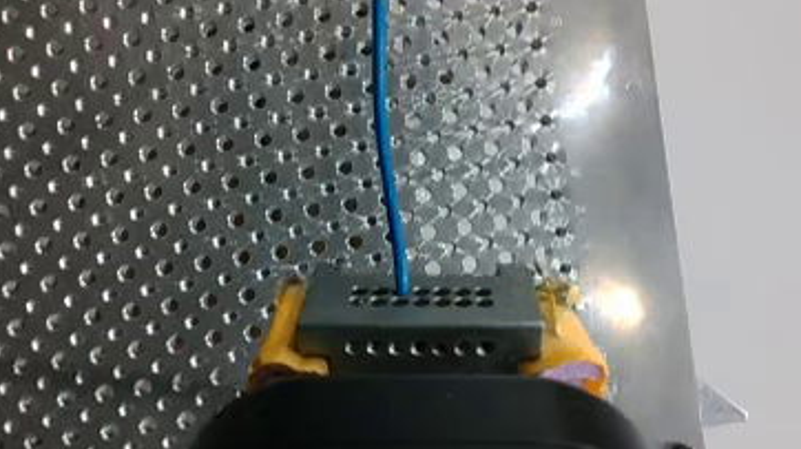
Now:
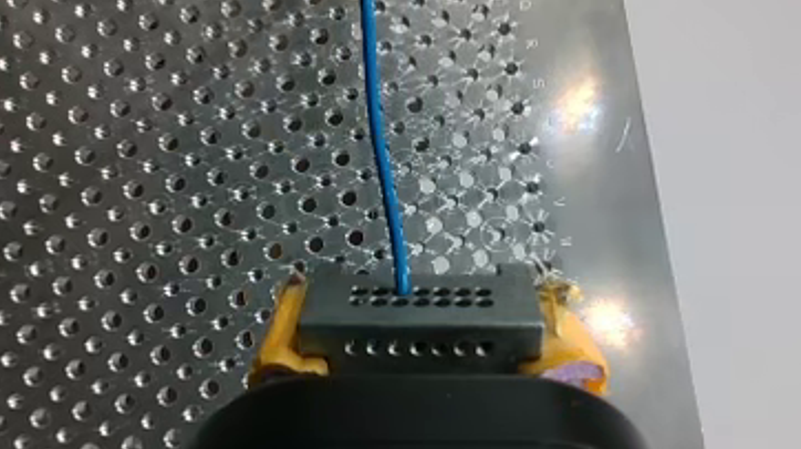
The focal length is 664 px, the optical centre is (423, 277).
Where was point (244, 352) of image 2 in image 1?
[250, 345]
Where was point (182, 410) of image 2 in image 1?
[194, 395]
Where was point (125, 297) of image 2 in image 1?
[144, 289]
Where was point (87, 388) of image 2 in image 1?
[106, 373]
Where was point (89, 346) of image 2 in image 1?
[110, 335]
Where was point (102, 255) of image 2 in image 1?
[124, 251]
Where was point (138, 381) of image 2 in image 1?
[154, 367]
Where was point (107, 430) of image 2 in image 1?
[125, 412]
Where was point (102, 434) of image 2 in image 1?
[121, 416]
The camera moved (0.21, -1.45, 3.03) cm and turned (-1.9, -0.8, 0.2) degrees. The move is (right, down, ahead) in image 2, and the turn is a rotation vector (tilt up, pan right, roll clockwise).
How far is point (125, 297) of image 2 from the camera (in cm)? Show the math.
In image 1: (144, 289)
Lens distortion: small
Corrected for the turn = (144, 289) rotated by (1.9, 0.8, -0.2) degrees = (155, 268)
Shift in x = 155 - 125 = 30 px
Pixels from centre = 155 - 423 = -268 px
Depth = (focal length * move right - pixels from centre * move ahead) / shift = (664 * 0.21 - (-268) * 3.03) / 30 = (139.44 - (-812.04)) / 30 = 951.48 / 30 = 31.7 cm
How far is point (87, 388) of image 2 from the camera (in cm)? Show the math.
In image 1: (106, 373)
Lens distortion: small
Corrected for the turn = (106, 373) rotated by (1.9, 0.8, -0.2) degrees = (119, 351)
Shift in y = 351 - 388 = -37 px
Pixels from centre = 351 - 277 = 74 px
Depth = (focal length * move down - pixels from centre * move ahead) / shift = (664 * (-1.45) - 74 * 3.03) / (-37) = (-962.8 - 224.22) / (-37) = -1187.02 / (-37) = 32.1 cm
